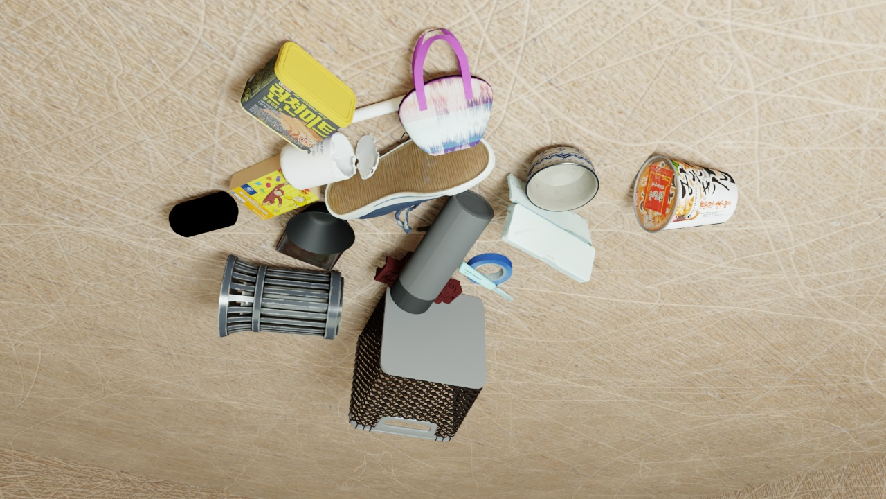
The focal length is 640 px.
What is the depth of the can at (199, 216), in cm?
113.7
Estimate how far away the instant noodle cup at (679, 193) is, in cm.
102.4
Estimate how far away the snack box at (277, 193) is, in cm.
108.6
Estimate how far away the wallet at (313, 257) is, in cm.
123.1
